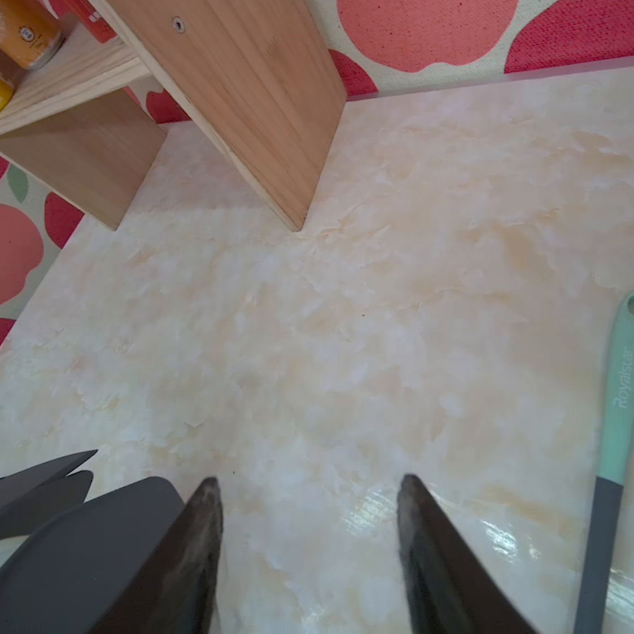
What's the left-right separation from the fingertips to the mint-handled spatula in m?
right 0.199

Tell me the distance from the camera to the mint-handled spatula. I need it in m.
0.233

